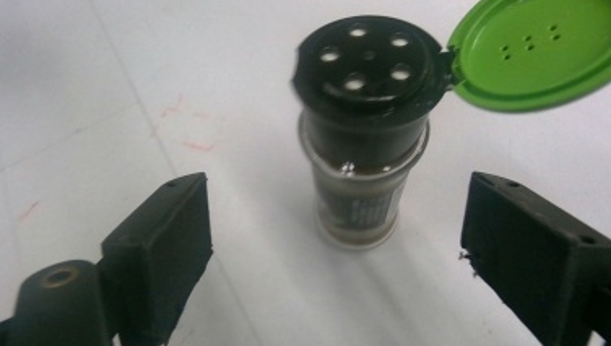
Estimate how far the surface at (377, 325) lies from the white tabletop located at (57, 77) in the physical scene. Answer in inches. 10.7 in
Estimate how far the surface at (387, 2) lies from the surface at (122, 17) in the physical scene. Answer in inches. 8.2 in
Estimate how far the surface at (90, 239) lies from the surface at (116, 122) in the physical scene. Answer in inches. 3.1 in
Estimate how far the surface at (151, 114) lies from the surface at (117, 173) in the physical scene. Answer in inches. 1.8 in
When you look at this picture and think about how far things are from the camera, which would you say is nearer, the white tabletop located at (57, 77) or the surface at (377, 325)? the surface at (377, 325)
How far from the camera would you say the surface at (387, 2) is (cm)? 26.4 cm
